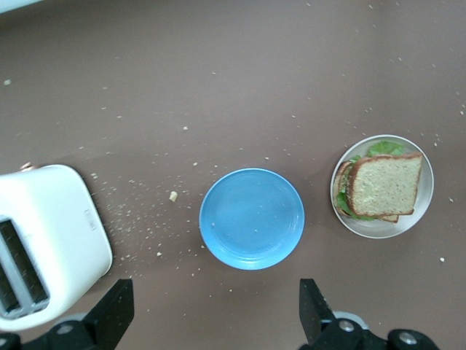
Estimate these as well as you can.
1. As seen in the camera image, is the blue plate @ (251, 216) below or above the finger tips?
The blue plate @ (251, 216) appears above the finger tips in the camera image.
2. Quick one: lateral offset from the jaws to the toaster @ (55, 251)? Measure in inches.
About 9.7 inches left.
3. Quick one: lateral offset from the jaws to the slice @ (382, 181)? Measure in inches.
About 10.3 inches right.
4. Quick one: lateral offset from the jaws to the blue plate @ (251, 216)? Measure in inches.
About 1.6 inches right.
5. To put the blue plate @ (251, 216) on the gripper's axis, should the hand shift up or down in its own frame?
It's down.
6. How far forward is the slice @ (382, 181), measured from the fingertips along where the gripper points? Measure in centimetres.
31.9 centimetres ahead.
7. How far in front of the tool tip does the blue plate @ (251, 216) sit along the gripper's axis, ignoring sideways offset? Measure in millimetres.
It's 380 millimetres.
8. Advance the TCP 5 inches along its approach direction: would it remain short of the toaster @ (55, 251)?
Yes.
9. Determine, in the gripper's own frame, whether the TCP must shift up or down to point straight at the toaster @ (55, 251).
It's down.
